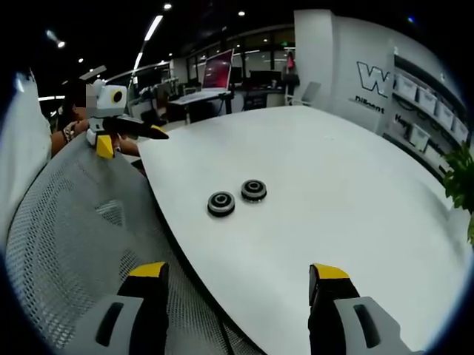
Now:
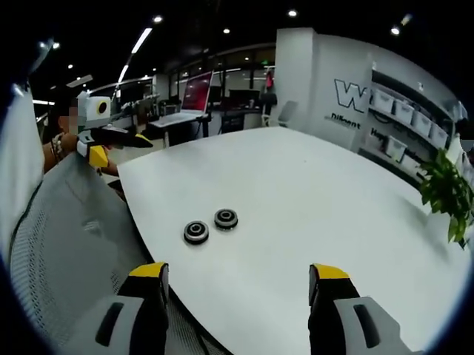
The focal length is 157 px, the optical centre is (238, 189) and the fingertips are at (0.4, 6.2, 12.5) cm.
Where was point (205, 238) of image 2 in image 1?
[231, 209]
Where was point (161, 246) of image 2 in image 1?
[181, 220]
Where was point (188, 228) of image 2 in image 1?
[212, 199]
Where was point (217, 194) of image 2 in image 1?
[243, 166]
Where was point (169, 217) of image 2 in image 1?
[192, 191]
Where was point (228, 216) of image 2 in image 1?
[256, 187]
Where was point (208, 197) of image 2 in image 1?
[233, 169]
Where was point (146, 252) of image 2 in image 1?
[166, 227]
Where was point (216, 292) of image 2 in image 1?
[241, 270]
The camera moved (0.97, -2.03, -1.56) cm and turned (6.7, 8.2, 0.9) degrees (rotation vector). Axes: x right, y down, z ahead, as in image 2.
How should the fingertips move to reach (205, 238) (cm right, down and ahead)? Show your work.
Match in image 1: (231, 209)
Lens distortion: small
Corrected for the turn = (231, 209) rotated by (-6.7, -8.2, -0.9) degrees = (208, 229)
Shift in y = 229 - 238 = -9 px, too small to triangulate
Depth by eye ≈ 24.8 cm
Right of the camera ≈ -5.6 cm
Down from the camera ≈ 8.2 cm
From the fingertips = (right, down, depth) - fingertips = (-5.6, 8.2, 24.8) - (0.4, 6.2, 12.5) = (-6.0, 2.0, 12.3) cm
Would closing now pinch that exact spot? no
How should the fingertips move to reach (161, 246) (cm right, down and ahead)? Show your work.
Match in image 1: (181, 220)
Lens distortion: too large to triangulate
Depth by eye ≈ 23.3 cm
Right of the camera ≈ -13.4 cm
Down from the camera ≈ 9.9 cm
From the fingertips = (right, down, depth) - fingertips = (-13.4, 9.9, 23.3) - (0.4, 6.2, 12.5) = (-13.8, 3.7, 10.8) cm
Would closing now pinch that exact spot? no
